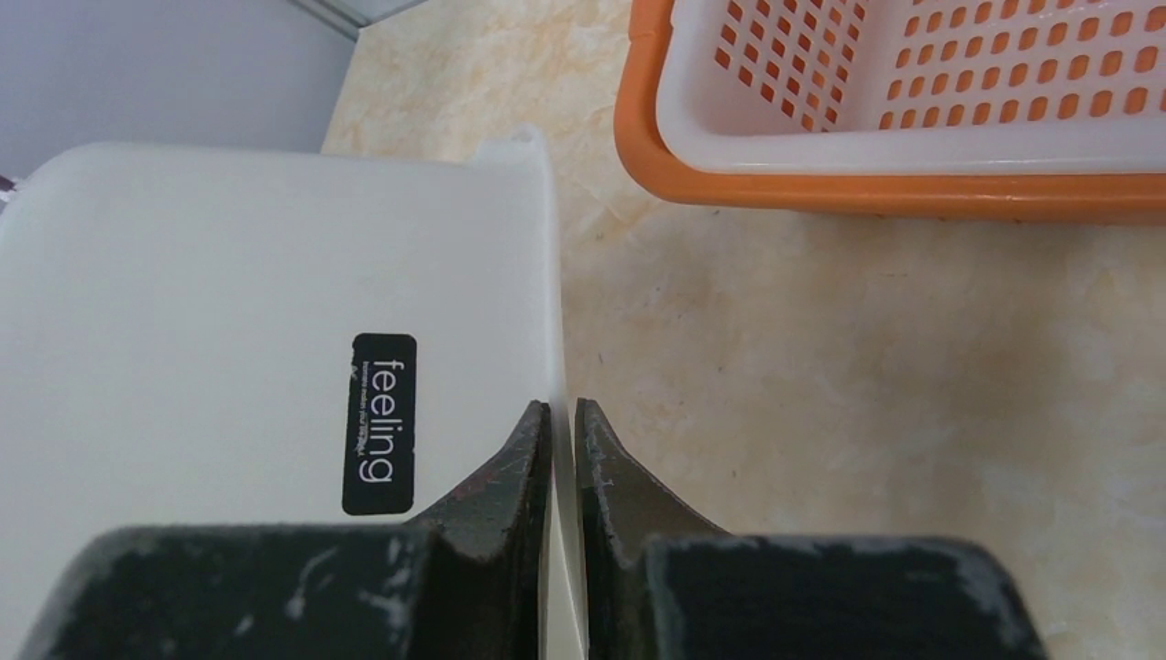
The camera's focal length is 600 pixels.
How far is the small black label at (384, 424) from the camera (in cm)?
15.0
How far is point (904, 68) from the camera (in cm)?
27.2
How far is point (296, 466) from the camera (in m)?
0.15
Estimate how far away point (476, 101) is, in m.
0.54
